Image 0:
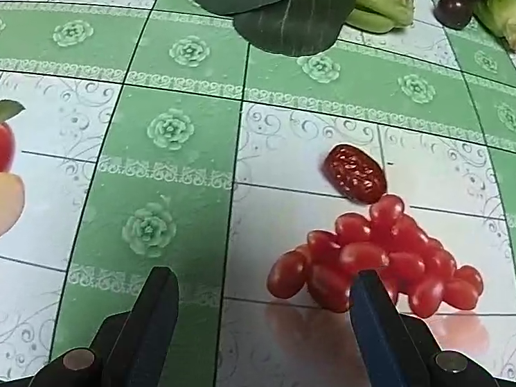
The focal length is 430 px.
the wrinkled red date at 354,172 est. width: 2.0cm
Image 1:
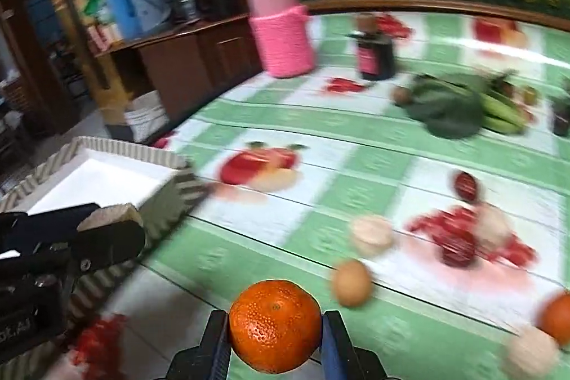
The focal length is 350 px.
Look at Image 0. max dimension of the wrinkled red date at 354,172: 2.9cm
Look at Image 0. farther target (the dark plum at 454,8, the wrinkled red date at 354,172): the dark plum
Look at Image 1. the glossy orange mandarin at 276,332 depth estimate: 10.5cm
